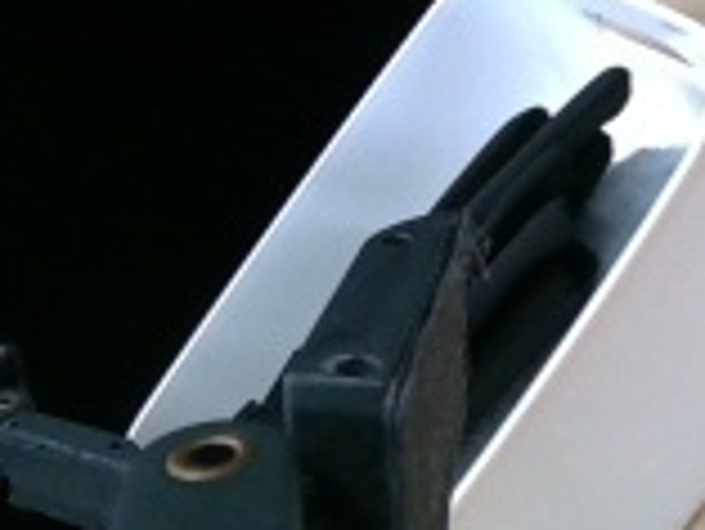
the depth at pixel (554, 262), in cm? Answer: Looks like 27.9 cm.
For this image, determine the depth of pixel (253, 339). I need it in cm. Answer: That's 43.2 cm.
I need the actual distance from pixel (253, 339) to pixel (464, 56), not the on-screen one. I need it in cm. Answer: 14.8 cm or so.
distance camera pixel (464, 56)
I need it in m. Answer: That's 0.399 m.
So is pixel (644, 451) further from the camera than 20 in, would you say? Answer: No.
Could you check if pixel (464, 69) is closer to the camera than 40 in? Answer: Yes.
